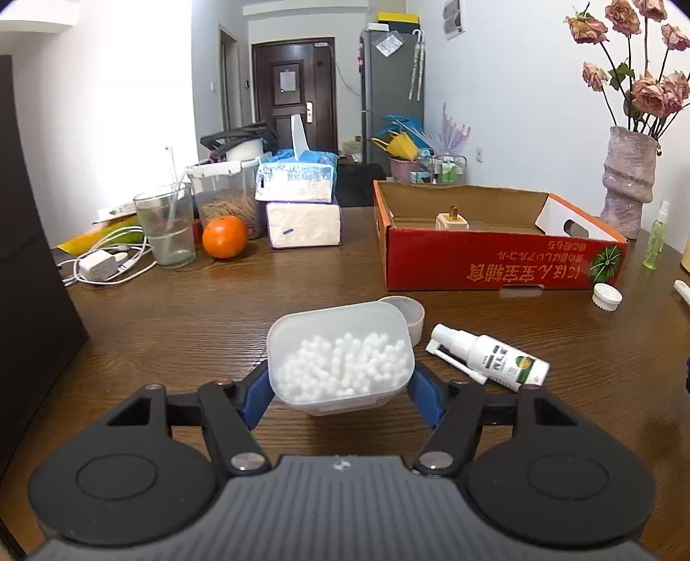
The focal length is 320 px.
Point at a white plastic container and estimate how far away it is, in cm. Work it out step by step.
Position in the image: (360, 320)
Edge pixels: (269, 370), (412, 348)
Apparent size = sqrt((412 - 269)^2 + (370 - 348)^2) = 145 px
Real size ≈ 5.8 cm
Distance = focal length * real size / apparent size = 320 * 5.8 / 145 = 12.8 cm
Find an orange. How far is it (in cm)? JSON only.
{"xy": [224, 238], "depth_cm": 39.4}
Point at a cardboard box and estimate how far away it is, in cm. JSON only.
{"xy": [530, 238], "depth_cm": 29.0}
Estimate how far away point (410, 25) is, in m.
2.226
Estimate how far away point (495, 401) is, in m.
0.091
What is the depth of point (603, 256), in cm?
29.5
